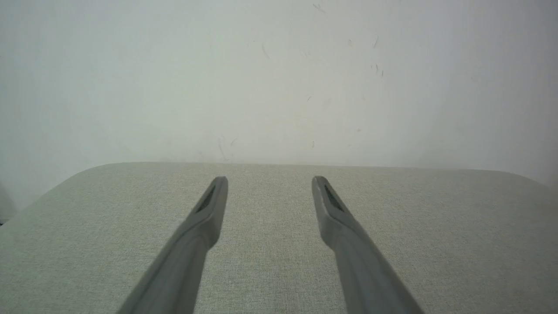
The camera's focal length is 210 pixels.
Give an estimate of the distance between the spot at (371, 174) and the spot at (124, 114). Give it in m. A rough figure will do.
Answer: About 0.61 m.
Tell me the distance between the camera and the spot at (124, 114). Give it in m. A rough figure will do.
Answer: About 0.56 m.
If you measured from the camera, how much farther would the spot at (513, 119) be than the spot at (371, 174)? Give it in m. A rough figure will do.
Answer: About 0.19 m.
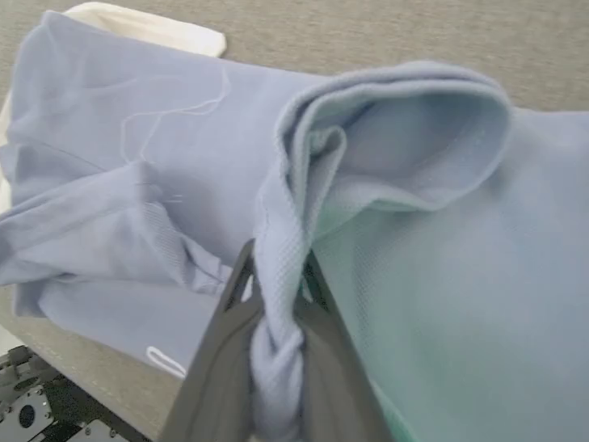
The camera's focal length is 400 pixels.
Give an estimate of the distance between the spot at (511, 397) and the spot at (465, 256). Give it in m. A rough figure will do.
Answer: About 0.05 m.
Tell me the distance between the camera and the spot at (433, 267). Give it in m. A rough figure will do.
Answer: About 0.16 m.
